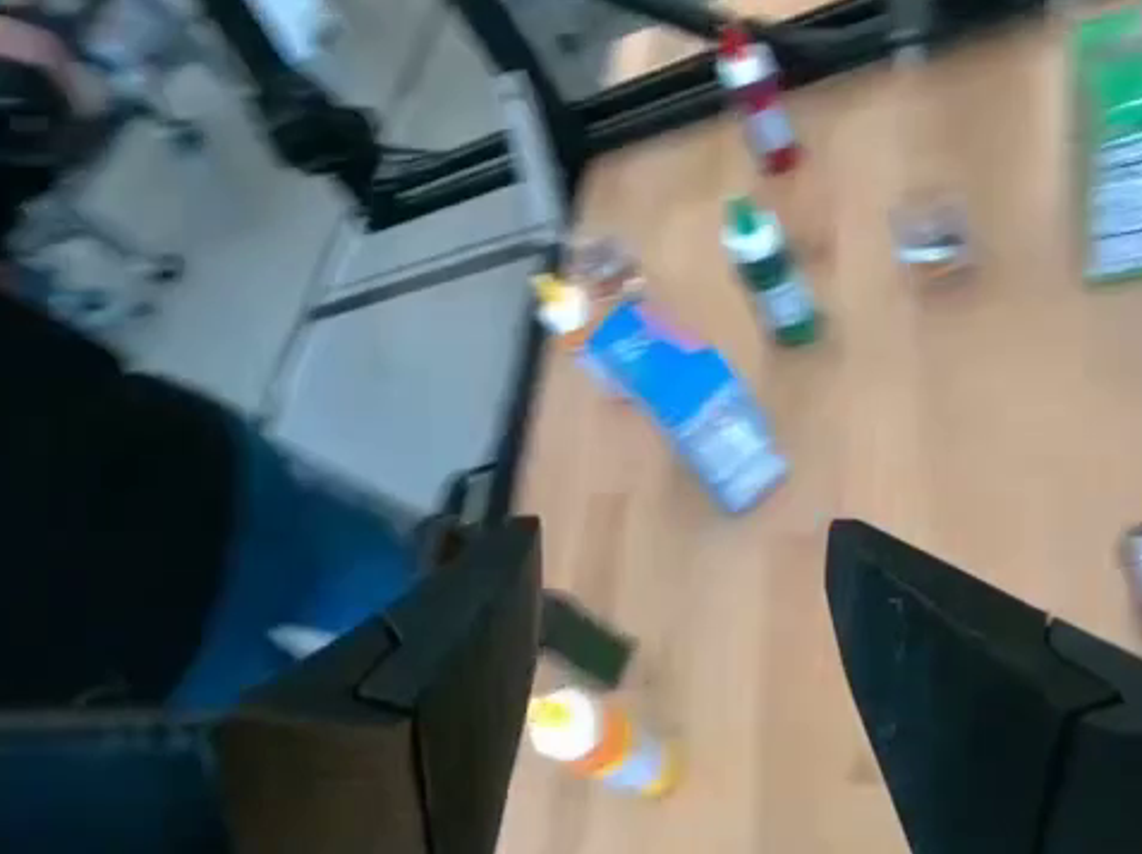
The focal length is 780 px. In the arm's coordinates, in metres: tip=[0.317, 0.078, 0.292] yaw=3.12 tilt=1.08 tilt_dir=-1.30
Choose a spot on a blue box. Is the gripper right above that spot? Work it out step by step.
Blue box: pixel (666, 369)
Where the gripper would land: (991, 850)
Offset right in the picture ≈ -0.081 m
Offset up in the picture ≈ 0.199 m
Picture right, in the arm's axes = (cos(yaw), sin(yaw)) = (cos(3.12), sin(3.12)) = (-1.000, 0.022)
Picture up, in the arm's axes = (-sin(yaw), cos(yaw)) = (-0.022, -1.000)
Move = offset right * picture right + offset up * picture up = -0.081 * (-1.000, 0.022) + 0.199 * (-0.022, -1.000) = (0.077, -0.201) m
Goal = tip + move = (0.317, 0.078) + (0.077, -0.201) = (0.394, -0.123) m
Distance to move = sqrt(0.077^2 + (-0.201)^2) = 0.215 m
Lined up (within 0.02 m)? 0.215 >= 0.02, so no
